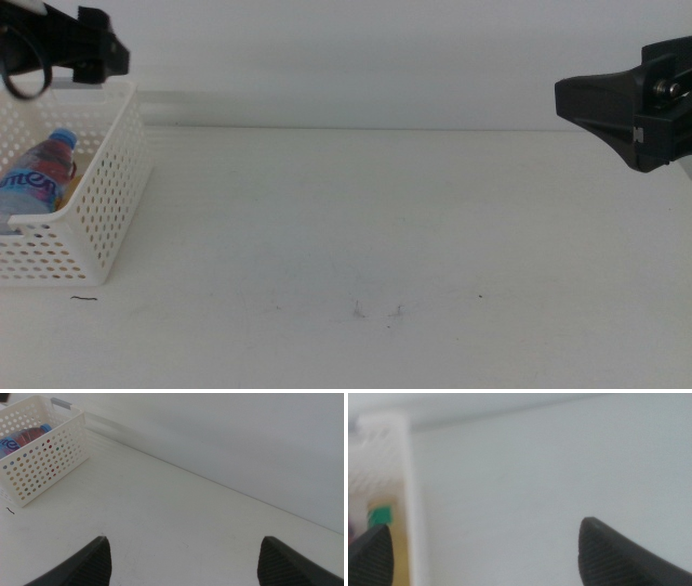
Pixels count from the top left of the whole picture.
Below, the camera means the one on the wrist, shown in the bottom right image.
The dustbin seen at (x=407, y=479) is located 21.5 cm from the end effector's fingertips.
